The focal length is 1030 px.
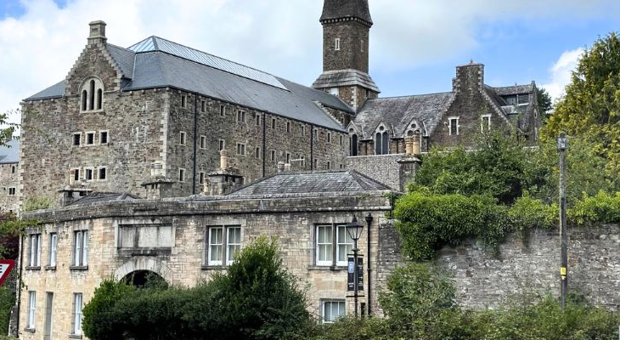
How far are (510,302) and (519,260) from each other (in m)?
1.17

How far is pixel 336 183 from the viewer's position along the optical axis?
3393cm

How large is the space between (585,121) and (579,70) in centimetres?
483

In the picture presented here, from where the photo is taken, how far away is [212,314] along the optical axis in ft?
87.0

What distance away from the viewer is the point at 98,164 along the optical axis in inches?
2535

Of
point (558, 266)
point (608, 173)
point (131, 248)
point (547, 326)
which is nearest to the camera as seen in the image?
point (547, 326)

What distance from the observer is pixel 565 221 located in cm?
2518

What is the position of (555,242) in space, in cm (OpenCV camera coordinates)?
(630, 187, 2640)

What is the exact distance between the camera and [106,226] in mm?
33364

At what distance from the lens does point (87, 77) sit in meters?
65.4

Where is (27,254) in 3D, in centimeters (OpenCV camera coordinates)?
(-1066, 319, 3876)

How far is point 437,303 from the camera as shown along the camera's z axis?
87.2 ft

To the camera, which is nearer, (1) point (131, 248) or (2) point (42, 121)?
(1) point (131, 248)

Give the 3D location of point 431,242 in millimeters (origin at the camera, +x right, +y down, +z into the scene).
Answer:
(3253, 1952, 27593)

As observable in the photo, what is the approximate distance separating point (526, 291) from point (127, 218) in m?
13.2

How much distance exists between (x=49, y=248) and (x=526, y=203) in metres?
18.1

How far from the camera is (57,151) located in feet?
217

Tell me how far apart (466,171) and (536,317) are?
477 inches

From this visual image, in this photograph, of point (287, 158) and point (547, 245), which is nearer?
point (547, 245)

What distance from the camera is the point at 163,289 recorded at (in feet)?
97.6

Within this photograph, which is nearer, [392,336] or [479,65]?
[392,336]

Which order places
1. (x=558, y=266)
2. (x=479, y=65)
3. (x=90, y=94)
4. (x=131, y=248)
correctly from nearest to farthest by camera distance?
(x=558, y=266)
(x=131, y=248)
(x=90, y=94)
(x=479, y=65)

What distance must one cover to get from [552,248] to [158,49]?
46067 mm
